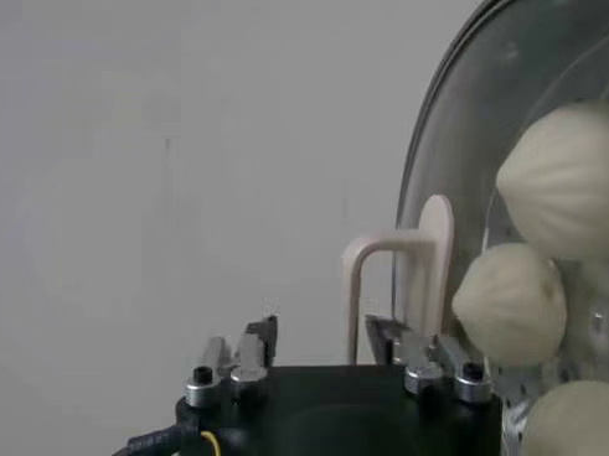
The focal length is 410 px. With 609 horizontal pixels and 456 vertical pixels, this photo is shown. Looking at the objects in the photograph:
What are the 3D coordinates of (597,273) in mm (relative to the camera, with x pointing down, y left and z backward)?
(24, -156, -218)

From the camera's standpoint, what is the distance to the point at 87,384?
503 mm

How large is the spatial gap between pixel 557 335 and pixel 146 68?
1.652ft

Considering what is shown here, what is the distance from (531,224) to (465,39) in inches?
4.19

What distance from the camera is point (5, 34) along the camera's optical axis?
0.50m

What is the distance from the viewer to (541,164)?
0.620 ft

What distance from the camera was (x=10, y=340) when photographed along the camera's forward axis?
505 mm

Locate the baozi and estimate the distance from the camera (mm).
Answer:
(581, 174), 177 mm

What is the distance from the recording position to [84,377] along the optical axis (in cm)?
50.3

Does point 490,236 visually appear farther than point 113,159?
No

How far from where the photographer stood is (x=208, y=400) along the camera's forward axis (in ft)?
0.49

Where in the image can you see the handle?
[435,267]

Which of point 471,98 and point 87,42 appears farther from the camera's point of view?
point 87,42

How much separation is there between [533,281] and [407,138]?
1.017ft

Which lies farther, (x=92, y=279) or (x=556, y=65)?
(x=92, y=279)

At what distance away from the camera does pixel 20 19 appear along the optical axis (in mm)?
504

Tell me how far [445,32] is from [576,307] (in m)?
0.40

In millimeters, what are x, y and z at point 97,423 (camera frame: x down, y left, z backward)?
(245, 260, -503)

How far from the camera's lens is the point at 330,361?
516 mm

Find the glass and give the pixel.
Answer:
(486,86)
